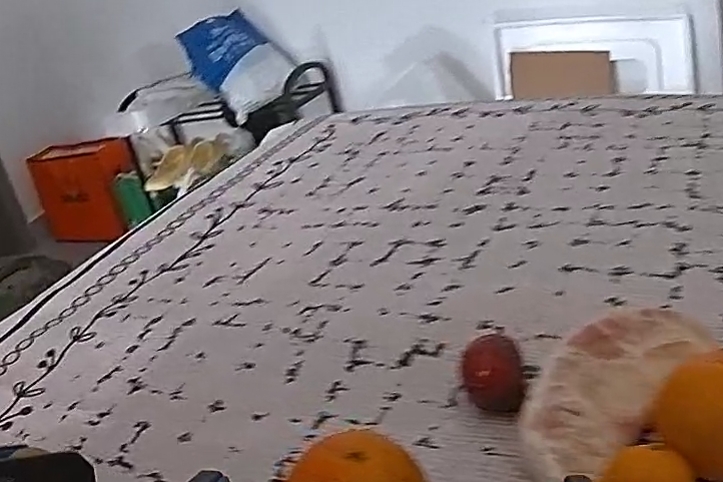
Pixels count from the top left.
Assuming the camera doesn't move, which way should the red fruit located at (493, 371) be pushed sideways so it sits in the horizontal centre of the image?
[A] right [B] left
Answer: [B]
Would the red fruit located at (493, 371) turn out narrow enough for fingers spreading to 3.4 centimetres?
[A] No [B] Yes
Answer: [B]
